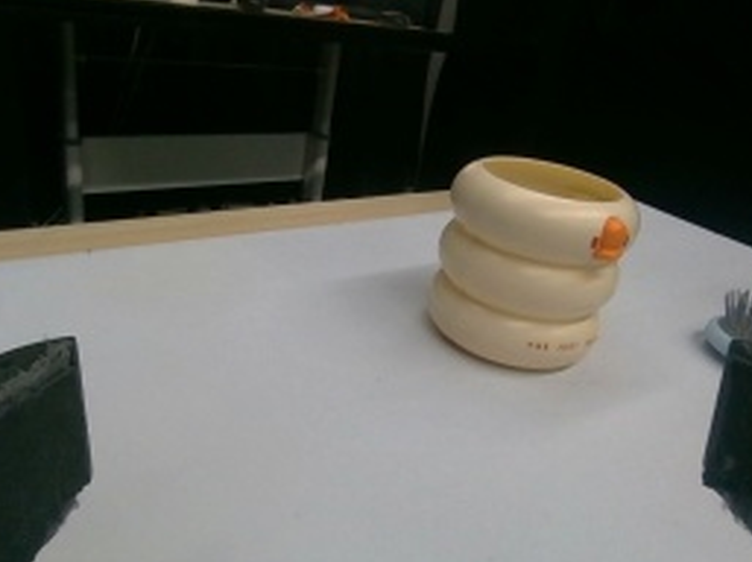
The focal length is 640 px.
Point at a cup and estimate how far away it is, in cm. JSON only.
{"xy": [531, 261], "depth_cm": 32.8}
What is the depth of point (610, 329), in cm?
42.6
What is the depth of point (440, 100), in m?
1.734
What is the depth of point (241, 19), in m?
1.133
